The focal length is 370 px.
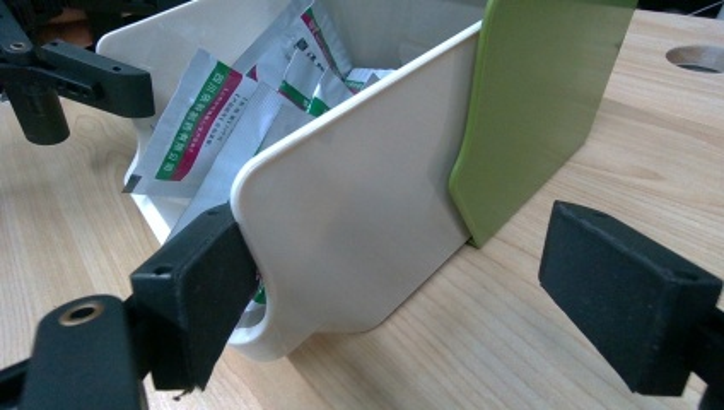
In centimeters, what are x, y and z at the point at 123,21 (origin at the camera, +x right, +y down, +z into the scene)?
(-14.2, -11.0, 22.0)

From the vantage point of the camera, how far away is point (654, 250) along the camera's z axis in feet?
0.231

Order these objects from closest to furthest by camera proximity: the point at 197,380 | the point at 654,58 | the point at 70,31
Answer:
the point at 197,380 < the point at 70,31 < the point at 654,58

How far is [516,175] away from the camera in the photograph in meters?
0.175

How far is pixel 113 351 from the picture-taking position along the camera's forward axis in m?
0.050

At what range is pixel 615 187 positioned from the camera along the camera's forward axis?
20.9 centimetres

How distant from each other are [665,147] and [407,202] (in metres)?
0.210

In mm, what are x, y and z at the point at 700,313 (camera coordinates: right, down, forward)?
(58, 18, 63)

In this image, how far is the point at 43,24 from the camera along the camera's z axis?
0.651ft

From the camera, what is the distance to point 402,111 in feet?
0.296

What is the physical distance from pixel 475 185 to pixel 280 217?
3.60 inches

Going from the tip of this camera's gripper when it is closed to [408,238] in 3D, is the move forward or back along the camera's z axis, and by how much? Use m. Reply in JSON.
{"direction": "forward", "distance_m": 0.022}

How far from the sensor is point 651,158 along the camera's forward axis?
0.729ft

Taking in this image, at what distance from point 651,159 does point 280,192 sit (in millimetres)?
241

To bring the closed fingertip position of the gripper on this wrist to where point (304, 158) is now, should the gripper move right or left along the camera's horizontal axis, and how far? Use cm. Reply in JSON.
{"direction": "left", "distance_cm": 2.0}

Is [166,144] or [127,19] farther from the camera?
[127,19]

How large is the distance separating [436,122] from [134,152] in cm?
28.1

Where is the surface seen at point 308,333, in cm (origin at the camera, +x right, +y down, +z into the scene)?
(-1.6, 3.9, 11.4)

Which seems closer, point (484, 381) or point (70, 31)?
point (484, 381)

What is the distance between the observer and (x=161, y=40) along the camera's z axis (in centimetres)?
16.6

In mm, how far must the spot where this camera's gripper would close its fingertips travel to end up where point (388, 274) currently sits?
33

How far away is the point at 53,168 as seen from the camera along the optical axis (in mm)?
298

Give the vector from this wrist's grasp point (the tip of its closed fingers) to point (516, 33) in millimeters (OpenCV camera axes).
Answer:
(39, -62, 2)

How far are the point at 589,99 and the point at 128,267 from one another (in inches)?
10.81

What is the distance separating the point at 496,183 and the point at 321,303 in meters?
0.095

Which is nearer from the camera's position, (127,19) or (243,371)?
(243,371)

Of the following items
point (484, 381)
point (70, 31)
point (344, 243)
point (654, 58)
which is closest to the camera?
point (344, 243)
